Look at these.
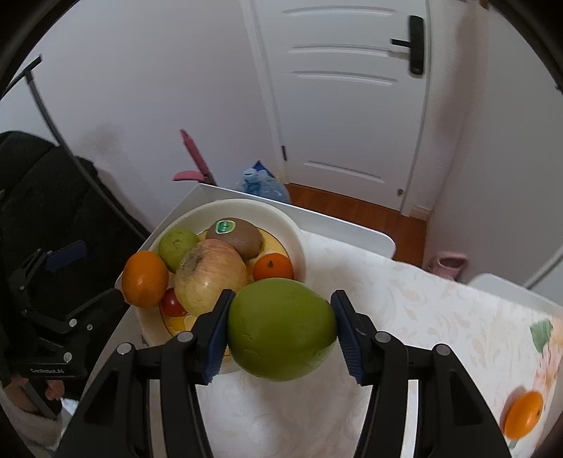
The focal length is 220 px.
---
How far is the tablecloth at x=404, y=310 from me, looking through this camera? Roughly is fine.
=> The depth of the tablecloth at x=404, y=310 is 7 in.
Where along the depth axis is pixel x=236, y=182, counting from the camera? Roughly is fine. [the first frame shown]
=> Pixel x=236, y=182 lies at roughly 42 in from the camera.
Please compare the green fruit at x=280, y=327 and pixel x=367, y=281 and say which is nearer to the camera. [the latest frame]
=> Comparing how far the green fruit at x=280, y=327 and pixel x=367, y=281 are from the camera, the nearer is the green fruit at x=280, y=327.
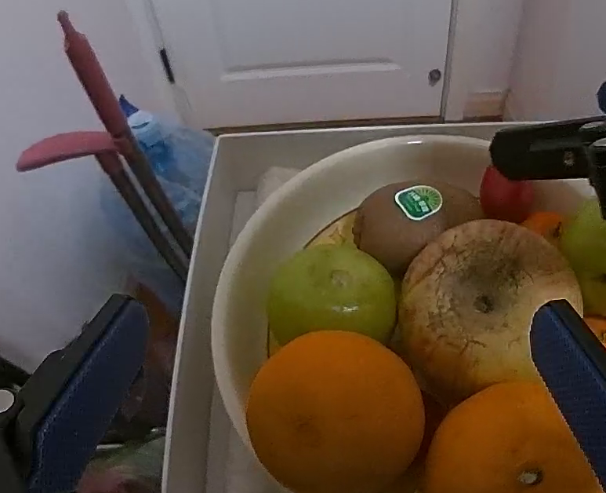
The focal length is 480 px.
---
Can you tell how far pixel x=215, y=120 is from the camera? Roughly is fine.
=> The distance from the camera to pixel x=215, y=120 comes out to 54 in.
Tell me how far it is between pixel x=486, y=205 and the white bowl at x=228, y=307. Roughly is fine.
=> A straight line from pixel x=486, y=205 to the white bowl at x=228, y=307 would be 5 in long.
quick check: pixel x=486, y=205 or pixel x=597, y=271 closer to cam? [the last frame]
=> Between pixel x=486, y=205 and pixel x=597, y=271, the lens is nearest to pixel x=597, y=271.
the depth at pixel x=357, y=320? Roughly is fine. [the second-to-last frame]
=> Measured from the camera, pixel x=357, y=320 is 3 in away.
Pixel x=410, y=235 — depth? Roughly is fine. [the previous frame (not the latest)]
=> In camera coordinates, pixel x=410, y=235 has a depth of 42 in.
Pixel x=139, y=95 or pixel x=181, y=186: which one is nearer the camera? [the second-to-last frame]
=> For pixel x=139, y=95 versus pixel x=181, y=186, closer to the camera is pixel x=139, y=95.
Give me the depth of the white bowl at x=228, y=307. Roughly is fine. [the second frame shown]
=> Measured from the camera, the white bowl at x=228, y=307 is 8 in away.
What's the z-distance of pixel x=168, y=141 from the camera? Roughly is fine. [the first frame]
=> The distance from the camera to pixel x=168, y=141 comes out to 25 in.
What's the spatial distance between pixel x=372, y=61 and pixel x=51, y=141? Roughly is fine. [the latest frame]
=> Pixel x=372, y=61 and pixel x=51, y=141 sit about 39 in from each other.
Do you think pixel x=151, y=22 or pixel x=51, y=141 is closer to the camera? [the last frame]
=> Weighing pixel x=151, y=22 against pixel x=51, y=141 for camera distance, the nearer is pixel x=51, y=141.
